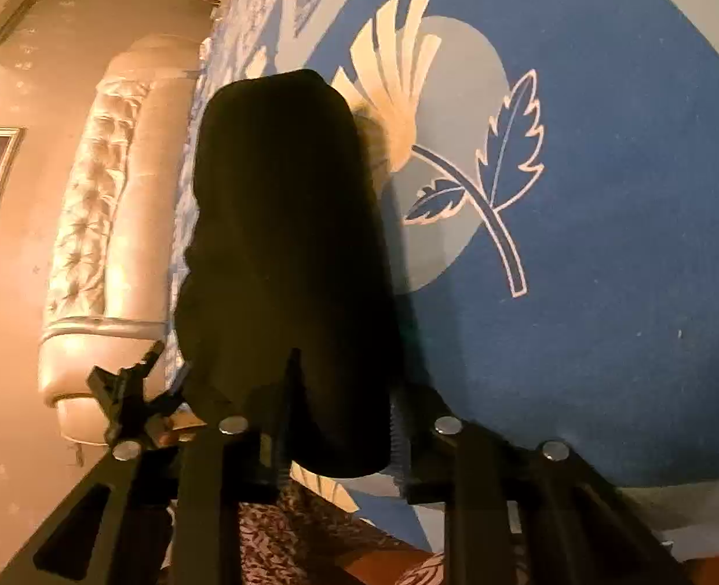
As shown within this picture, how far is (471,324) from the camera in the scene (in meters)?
0.094

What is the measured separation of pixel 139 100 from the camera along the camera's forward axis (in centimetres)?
129.6

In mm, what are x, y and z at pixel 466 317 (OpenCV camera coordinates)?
(30, 7, 96)

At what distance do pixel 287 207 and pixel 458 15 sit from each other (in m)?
0.092

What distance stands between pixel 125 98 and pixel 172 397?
161.9 cm

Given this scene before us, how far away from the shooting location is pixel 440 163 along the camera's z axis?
106 mm

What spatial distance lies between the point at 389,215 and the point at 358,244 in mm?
23

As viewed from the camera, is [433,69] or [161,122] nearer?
[433,69]

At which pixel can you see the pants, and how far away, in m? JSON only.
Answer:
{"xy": [281, 218], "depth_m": 0.108}

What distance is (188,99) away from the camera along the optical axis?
1363 millimetres

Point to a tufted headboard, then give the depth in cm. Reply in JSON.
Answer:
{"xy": [107, 218], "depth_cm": 115.8}

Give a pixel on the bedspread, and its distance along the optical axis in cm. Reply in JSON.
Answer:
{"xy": [634, 242], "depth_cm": 5.6}

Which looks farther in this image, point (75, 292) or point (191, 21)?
point (191, 21)

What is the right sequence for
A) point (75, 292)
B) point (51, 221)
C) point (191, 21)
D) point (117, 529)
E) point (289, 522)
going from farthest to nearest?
point (191, 21) → point (51, 221) → point (75, 292) → point (289, 522) → point (117, 529)

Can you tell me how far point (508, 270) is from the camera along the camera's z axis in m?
0.085

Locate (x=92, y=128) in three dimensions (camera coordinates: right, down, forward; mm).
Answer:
(-1280, -768, 1219)

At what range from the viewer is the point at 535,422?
0.075 m

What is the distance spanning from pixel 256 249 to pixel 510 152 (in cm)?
8.3

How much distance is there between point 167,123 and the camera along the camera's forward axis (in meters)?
1.305

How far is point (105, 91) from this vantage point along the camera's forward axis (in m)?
1.265
